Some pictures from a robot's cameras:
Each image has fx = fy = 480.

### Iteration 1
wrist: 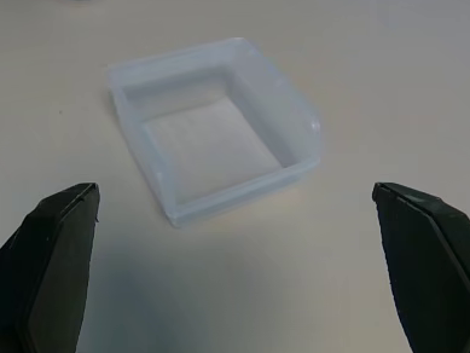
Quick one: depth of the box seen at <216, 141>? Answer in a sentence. The camera sees the box seen at <216, 141> at a depth of 0.319 m.
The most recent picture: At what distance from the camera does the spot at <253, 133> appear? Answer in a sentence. From the lens, the spot at <253, 133> is about 0.328 m away.
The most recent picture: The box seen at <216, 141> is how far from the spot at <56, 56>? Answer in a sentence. Between the spot at <56, 56> and the box seen at <216, 141>, the distance is 0.154 m.

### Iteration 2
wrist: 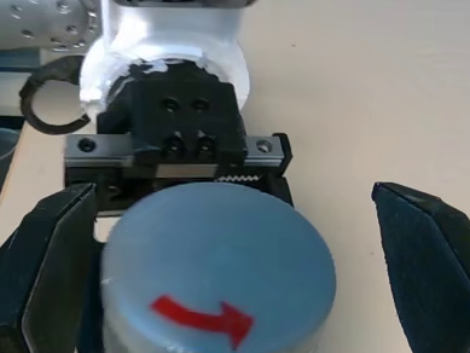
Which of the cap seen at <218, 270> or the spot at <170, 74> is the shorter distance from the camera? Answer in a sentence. Depth-wise, of the cap seen at <218, 270> and the spot at <170, 74>, the nearer is the cap seen at <218, 270>.
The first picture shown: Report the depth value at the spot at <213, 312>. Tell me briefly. The spot at <213, 312> is at a depth of 0.236 m.
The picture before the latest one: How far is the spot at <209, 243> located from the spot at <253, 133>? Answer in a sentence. From the spot at <209, 243> to the spot at <253, 133> it is 0.096 m.

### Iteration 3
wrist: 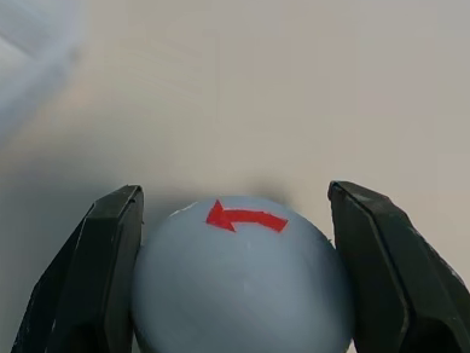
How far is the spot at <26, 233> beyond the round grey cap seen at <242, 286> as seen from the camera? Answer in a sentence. The difference in camera distance, the spot at <26, 233> minus the round grey cap seen at <242, 286>, is 0.041 m.
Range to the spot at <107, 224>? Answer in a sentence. Judging by eye, the spot at <107, 224> is 0.098 m from the camera.
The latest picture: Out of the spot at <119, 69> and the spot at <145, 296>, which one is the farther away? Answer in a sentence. Checking the spot at <119, 69> against the spot at <145, 296>, the farther from the camera turns out to be the spot at <119, 69>.
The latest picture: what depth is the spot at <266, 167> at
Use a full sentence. The distance between the camera and the spot at <266, 167> comes out to 0.161 m.
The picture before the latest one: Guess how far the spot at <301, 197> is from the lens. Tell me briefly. The camera depth at the spot at <301, 197> is 0.340 m.
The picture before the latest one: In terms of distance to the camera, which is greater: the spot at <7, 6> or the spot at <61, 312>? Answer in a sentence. Between the spot at <61, 312> and the spot at <7, 6>, the one that lies farther from the camera is the spot at <7, 6>.
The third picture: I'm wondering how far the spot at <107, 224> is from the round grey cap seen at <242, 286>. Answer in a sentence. The round grey cap seen at <242, 286> and the spot at <107, 224> sit about 0.031 m from each other.
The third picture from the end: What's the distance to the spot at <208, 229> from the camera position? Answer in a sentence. In camera coordinates, the spot at <208, 229> has a depth of 0.271 m.
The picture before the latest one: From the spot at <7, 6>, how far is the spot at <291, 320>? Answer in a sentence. distance from the spot at <7, 6> to the spot at <291, 320> is roughly 0.195 m
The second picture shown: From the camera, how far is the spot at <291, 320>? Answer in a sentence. The spot at <291, 320> appears at a camera distance of 0.096 m.
